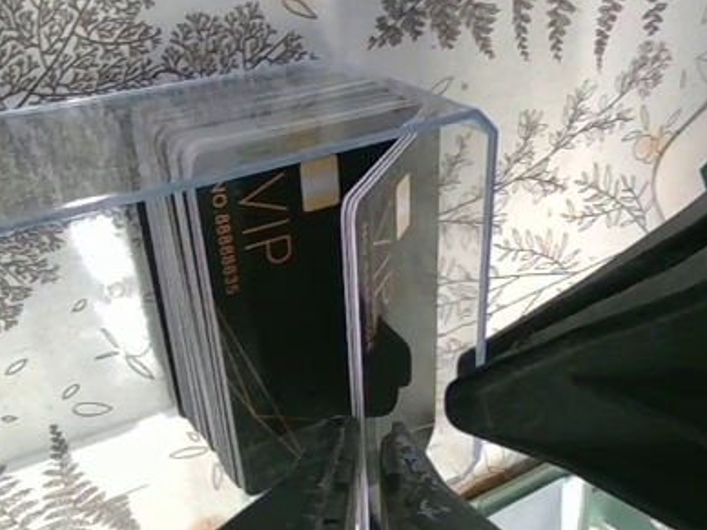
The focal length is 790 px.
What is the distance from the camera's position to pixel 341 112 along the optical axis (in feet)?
0.553

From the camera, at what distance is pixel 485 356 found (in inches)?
7.21

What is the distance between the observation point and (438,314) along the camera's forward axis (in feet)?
0.611

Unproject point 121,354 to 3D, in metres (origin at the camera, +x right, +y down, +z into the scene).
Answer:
(-0.060, 0.024, 0.205)

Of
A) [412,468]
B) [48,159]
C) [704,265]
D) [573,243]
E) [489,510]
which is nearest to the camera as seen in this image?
[412,468]

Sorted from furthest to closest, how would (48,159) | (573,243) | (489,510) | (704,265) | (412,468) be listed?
1. (489,510)
2. (573,243)
3. (48,159)
4. (704,265)
5. (412,468)

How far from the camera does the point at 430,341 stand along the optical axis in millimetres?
187

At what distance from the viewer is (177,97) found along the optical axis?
0.594 feet

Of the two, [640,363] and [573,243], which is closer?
[640,363]

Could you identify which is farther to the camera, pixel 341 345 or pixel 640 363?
pixel 341 345

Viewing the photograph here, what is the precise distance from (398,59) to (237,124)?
66 mm

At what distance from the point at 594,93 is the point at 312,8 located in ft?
0.338

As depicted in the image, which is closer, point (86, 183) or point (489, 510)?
point (86, 183)

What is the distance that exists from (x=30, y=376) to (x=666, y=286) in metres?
0.150

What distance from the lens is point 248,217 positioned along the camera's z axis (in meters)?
0.154

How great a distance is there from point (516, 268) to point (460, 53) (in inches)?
3.08

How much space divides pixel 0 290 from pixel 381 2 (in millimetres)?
116

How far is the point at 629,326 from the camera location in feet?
0.477

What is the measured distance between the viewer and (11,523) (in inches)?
8.21

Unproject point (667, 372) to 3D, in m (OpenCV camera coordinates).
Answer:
(0.060, 0.021, 0.147)

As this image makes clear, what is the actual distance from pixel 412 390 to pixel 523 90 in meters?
0.101

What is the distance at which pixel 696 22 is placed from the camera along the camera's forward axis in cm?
26.0

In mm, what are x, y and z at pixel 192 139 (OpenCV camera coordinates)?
(-31, -24, 157)
